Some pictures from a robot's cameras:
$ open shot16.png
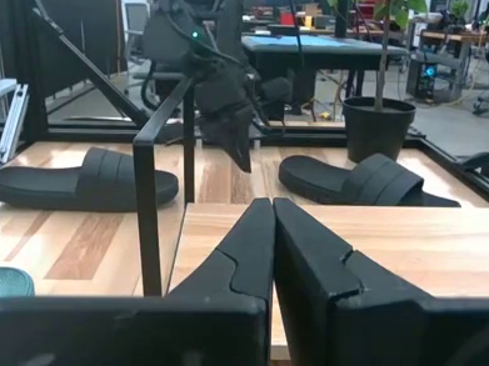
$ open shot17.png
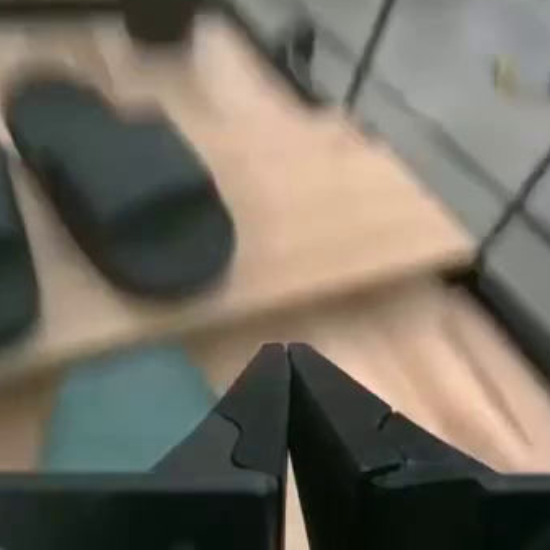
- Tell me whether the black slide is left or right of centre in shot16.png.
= right
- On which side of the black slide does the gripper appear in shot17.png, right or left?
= right
